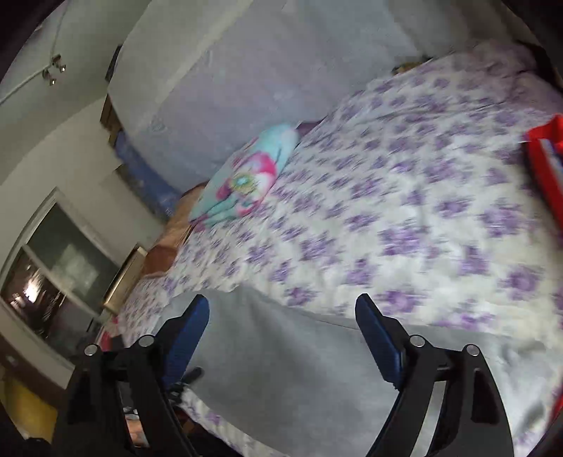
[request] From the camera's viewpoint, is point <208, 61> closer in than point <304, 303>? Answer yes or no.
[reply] No.
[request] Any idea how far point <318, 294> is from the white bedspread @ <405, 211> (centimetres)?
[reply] Around 19.0 cm.
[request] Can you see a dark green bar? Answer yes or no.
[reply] No.
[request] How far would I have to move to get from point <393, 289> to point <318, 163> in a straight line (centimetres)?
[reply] Around 48.1 cm.
